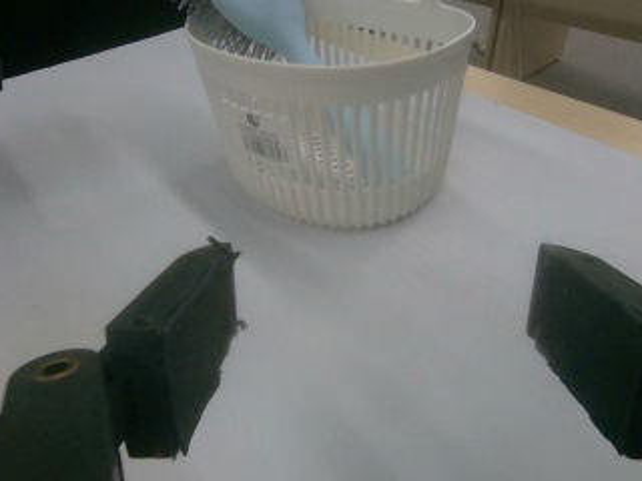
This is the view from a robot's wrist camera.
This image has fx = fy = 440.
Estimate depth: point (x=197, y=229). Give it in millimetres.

around 278 millimetres

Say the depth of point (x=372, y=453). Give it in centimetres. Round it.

around 17 centimetres

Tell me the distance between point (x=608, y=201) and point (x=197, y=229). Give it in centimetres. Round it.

around 26 centimetres

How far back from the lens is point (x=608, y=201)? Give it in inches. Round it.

around 11 inches

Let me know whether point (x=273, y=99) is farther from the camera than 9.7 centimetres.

yep

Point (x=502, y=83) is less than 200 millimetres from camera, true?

nope

